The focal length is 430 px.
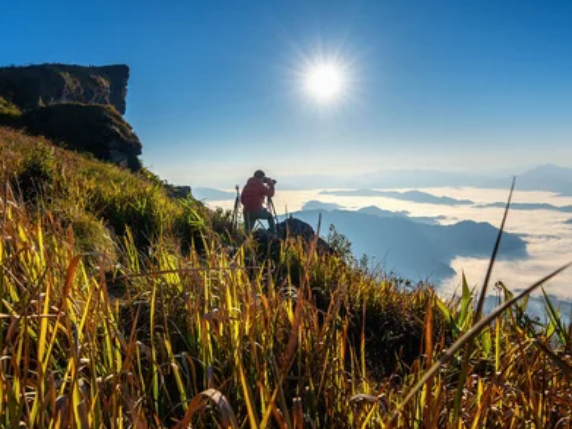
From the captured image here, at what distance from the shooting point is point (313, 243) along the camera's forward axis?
6.73ft

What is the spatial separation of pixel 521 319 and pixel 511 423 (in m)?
2.14

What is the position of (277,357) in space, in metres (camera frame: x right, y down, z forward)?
(-0.05, 0.73, 2.25)

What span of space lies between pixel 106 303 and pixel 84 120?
2542 cm

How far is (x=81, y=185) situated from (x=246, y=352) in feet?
24.0

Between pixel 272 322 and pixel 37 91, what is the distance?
45309mm

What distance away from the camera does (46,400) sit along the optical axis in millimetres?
1193

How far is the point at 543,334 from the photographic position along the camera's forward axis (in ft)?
11.7

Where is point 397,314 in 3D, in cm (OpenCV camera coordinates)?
(112, 101, 458)

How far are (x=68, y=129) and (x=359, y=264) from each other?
898 inches

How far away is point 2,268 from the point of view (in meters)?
1.88

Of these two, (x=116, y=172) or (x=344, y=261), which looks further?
(x=116, y=172)

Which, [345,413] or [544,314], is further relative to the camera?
[544,314]

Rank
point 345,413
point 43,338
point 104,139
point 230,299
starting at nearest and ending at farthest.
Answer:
1. point 43,338
2. point 345,413
3. point 230,299
4. point 104,139

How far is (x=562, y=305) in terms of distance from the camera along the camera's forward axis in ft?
11.8

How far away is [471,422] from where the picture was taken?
179 cm

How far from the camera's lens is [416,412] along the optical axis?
1814 mm

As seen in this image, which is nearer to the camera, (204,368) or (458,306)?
(204,368)

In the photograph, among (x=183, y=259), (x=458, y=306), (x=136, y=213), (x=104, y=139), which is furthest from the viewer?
(x=104, y=139)

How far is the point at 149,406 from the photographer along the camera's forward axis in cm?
184

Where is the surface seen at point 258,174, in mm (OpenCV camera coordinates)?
(-779, -1080, 11734)

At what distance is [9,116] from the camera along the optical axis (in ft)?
74.2

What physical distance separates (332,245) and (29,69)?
46.8 meters
